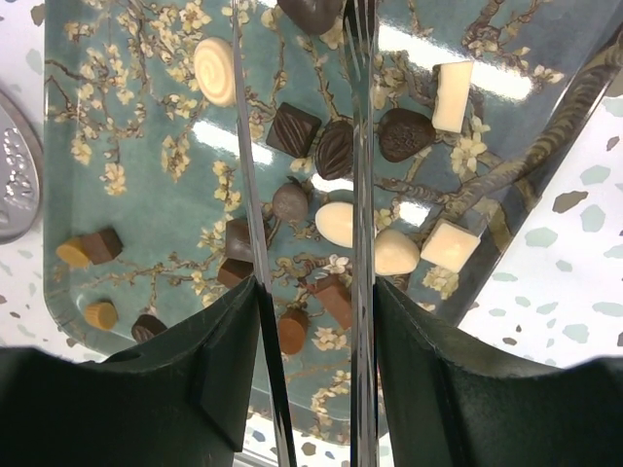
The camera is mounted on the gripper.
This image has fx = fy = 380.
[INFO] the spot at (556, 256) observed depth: 25.0 cm.
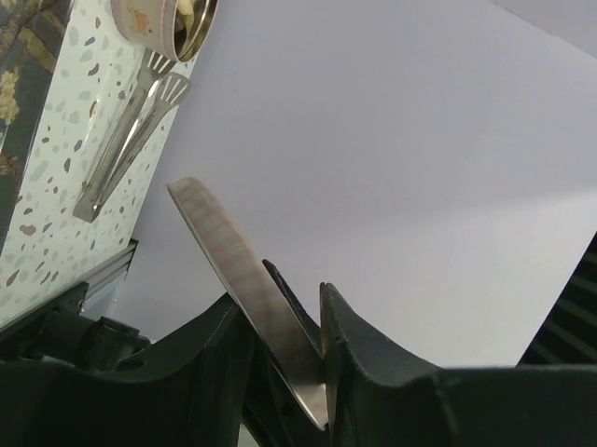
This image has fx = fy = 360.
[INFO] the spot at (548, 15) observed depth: 68.0 cm.
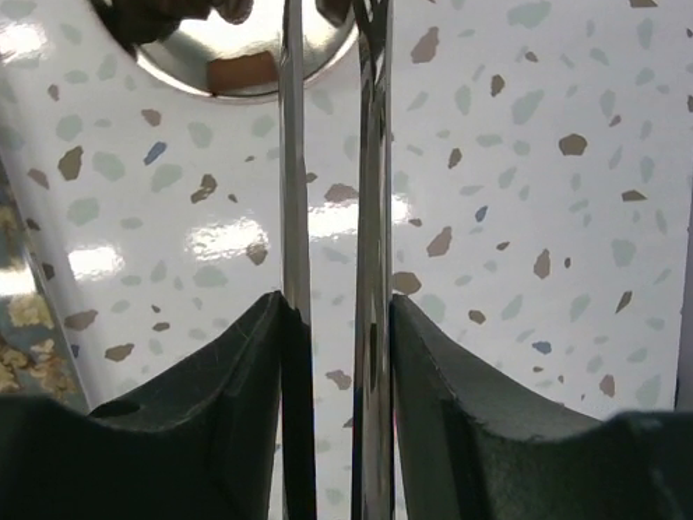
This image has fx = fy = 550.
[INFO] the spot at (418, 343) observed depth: 10.5 cm.
